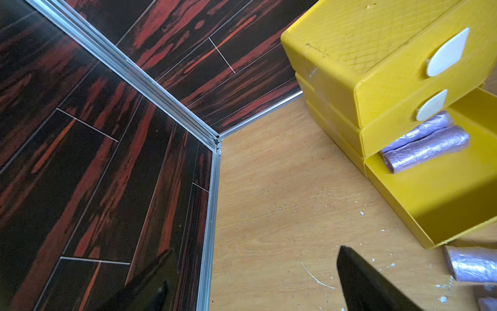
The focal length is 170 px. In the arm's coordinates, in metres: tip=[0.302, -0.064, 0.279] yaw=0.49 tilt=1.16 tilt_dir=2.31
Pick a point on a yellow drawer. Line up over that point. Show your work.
Yellow drawer: at (359, 48)
Where the gripper would land: (337, 279)
Error right in the image ≈ 0.112 m
Error up in the image ≈ 0.197 m
Image right, in the arm's axes = (cos(yaw), sin(yaw)) = (cos(0.49), sin(0.49)) = (0.882, 0.471)
Image up, in the arm's axes = (-sin(yaw), cos(yaw)) = (-0.471, 0.882)
Move = error right × image right + error up × image up = 0.112 × (0.882, 0.471) + 0.197 × (-0.471, 0.882) = (0.006, 0.227) m
Target = tip + move = (0.302, -0.064) + (0.006, 0.227) = (0.308, 0.163) m
Distance to move = √(0.006² + 0.227²) = 0.227 m
Lined up before moving (within 0.02 m)? 0.227 ≥ 0.02, so no
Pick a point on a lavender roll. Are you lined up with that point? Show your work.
Lavender roll: at (447, 140)
Where the gripper would land: (337, 279)
Error right in the image ≈ 0.209 m
Error up in the image ≈ 0.157 m
Image right, in the arm's axes = (cos(yaw), sin(yaw)) = (cos(0.49), sin(0.49)) = (0.882, 0.471)
Image up, in the arm's axes = (-sin(yaw), cos(yaw)) = (-0.471, 0.882)
Move = error right × image right + error up × image up = 0.209 × (0.882, 0.471) + 0.157 × (-0.471, 0.882) = (0.110, 0.237) m
Target = tip + move = (0.302, -0.064) + (0.110, 0.237) = (0.412, 0.173) m
Distance to move = √(0.110² + 0.237²) = 0.261 m
Lined up (within 0.02 m)? 0.261 ≥ 0.02, so no
